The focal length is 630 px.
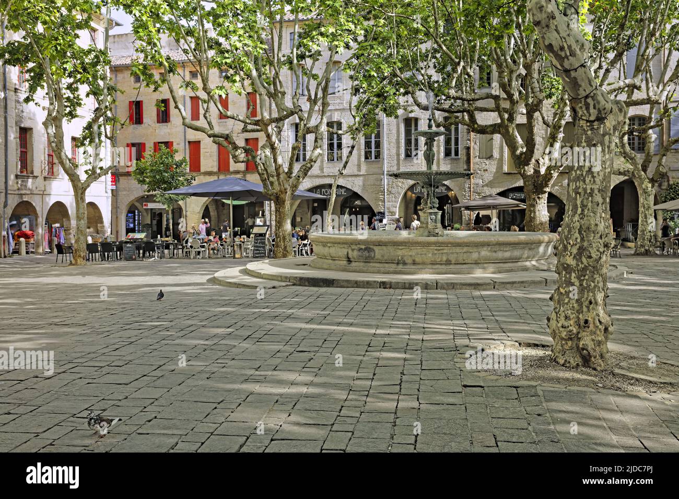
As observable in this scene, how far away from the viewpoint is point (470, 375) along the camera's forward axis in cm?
530

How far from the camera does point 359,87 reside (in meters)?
20.8

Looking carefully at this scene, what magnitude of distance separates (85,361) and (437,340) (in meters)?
3.56

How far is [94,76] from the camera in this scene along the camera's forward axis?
770 inches

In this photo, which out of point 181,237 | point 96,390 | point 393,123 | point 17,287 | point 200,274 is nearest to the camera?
point 96,390

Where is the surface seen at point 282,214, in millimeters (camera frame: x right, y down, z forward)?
(-1693, -1053, 18922)

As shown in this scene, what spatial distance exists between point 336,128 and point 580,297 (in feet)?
101

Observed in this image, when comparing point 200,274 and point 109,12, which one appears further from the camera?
point 109,12

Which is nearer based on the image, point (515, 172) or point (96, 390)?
point (96, 390)

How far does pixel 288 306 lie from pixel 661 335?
5058 mm

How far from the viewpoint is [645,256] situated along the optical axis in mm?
21969

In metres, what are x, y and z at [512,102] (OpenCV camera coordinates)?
(4.80, -4.09, 17.56)

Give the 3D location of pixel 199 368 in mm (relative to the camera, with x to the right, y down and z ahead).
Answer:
(-1258, 1066, 5680)

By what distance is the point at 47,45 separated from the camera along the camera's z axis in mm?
17266

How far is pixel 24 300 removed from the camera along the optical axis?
11.0 m

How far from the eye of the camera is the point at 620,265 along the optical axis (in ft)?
51.3

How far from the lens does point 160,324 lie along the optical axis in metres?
8.13

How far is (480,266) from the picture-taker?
1290cm

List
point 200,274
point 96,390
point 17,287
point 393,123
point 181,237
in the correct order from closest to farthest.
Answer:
1. point 96,390
2. point 17,287
3. point 200,274
4. point 181,237
5. point 393,123

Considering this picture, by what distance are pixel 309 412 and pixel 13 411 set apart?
2.09m

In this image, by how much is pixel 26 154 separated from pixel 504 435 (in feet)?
104

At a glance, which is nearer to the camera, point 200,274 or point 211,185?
point 200,274

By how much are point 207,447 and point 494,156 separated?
99.6 feet
